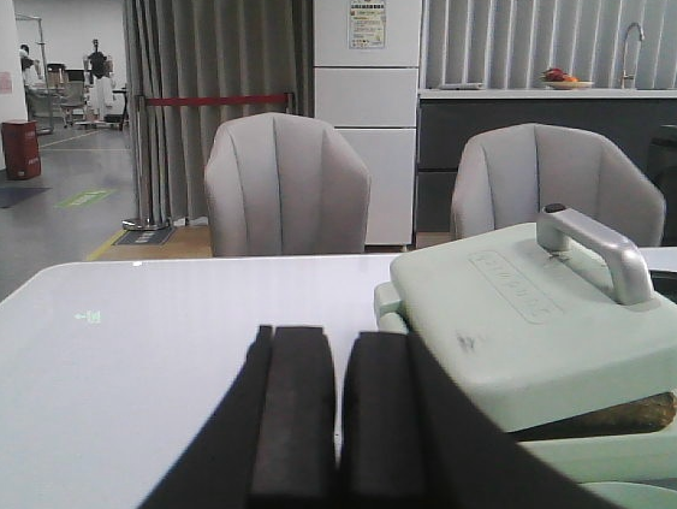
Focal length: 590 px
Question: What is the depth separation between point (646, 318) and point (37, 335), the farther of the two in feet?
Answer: 1 foot

